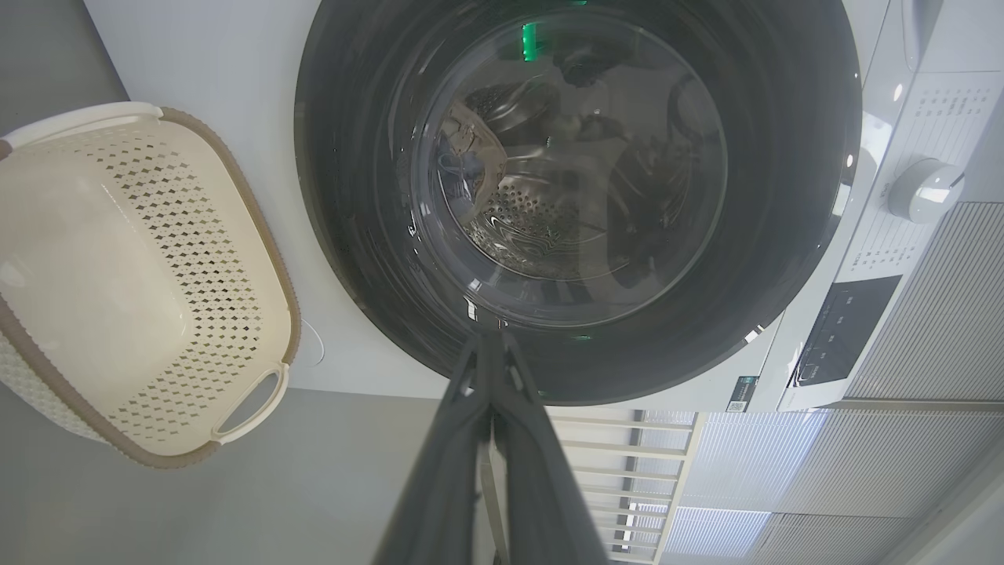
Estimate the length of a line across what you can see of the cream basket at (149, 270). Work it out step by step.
True size ~ 29.3 cm
Edges: (149, 104), (149, 465)
Apparent size = 465 - 104 = 361 px
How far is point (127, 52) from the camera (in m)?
0.355
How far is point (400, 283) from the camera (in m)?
0.403
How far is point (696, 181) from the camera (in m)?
0.347
